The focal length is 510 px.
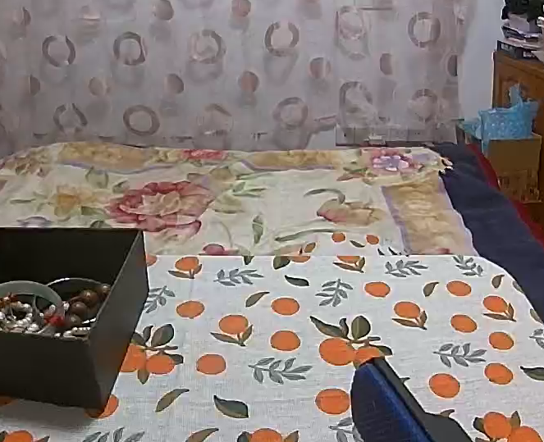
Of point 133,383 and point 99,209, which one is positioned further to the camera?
point 99,209

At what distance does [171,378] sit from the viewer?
0.299 metres

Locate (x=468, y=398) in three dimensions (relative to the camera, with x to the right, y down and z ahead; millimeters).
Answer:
(127, 106, 285)

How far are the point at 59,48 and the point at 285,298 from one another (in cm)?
202.0

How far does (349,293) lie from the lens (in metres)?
0.385

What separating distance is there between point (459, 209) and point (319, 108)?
112.9 centimetres

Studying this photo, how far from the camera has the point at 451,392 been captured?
0.951 feet

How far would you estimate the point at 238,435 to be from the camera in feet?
0.859

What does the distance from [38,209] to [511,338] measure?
1.090 m

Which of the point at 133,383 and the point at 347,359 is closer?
the point at 133,383

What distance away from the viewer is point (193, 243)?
3.347ft

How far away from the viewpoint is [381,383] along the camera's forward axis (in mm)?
101

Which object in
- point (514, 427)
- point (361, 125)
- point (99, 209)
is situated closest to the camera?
point (514, 427)

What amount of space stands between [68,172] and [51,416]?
3.845ft

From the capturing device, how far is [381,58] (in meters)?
2.046

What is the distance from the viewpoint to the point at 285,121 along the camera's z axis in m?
2.178

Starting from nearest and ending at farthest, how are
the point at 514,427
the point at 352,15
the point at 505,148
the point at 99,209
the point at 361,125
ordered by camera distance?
the point at 514,427
the point at 99,209
the point at 505,148
the point at 352,15
the point at 361,125

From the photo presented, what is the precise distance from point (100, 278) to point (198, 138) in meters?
1.882

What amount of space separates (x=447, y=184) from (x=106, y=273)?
108.6cm

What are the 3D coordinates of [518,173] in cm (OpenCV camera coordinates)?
(93.3, -17.1, 172.7)

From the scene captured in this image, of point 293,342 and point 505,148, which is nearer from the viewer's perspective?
point 293,342

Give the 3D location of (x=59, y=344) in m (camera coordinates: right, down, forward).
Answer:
(-0.110, 0.066, 0.245)

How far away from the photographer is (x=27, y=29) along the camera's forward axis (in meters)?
1.932
